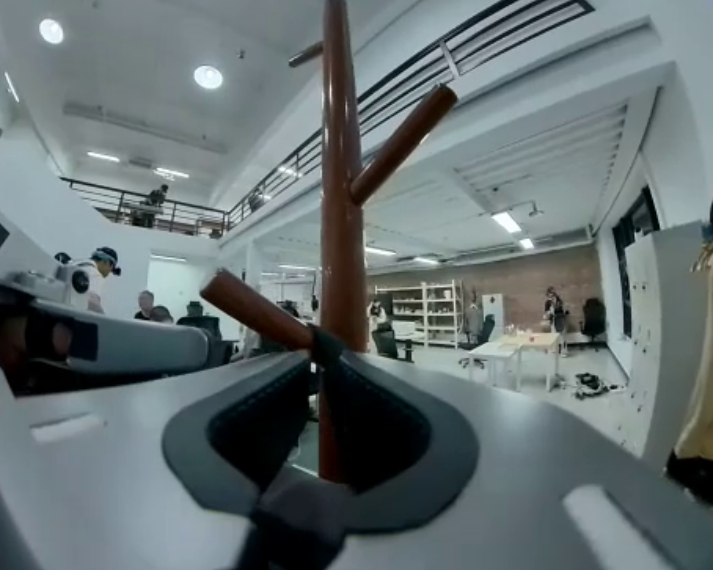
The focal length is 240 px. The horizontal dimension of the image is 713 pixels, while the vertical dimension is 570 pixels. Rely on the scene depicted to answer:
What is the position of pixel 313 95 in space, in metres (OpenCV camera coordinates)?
(-0.727, -3.427, 3.393)

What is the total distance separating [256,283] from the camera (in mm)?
4161

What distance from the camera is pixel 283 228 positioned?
3517 millimetres

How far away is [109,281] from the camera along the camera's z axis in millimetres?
3084

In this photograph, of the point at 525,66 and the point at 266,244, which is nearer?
the point at 525,66

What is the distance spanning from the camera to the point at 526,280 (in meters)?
5.390

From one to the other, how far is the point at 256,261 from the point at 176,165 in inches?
234.62

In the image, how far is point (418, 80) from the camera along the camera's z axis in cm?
181.7

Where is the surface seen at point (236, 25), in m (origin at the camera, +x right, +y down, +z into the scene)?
(-2.062, -4.530, 2.322)

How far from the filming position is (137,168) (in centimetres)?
552.3

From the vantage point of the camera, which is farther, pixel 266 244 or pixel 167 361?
pixel 266 244

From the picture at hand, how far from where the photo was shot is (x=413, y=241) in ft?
16.621

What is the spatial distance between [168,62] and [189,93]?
3.114 ft

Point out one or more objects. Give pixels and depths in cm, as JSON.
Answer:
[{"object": "peg", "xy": [245, 310], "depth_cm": 11.9}]

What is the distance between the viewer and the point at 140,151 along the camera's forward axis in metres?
5.016

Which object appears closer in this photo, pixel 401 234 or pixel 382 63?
pixel 382 63

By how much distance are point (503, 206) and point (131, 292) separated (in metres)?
6.638

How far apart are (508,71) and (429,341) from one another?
6.010m
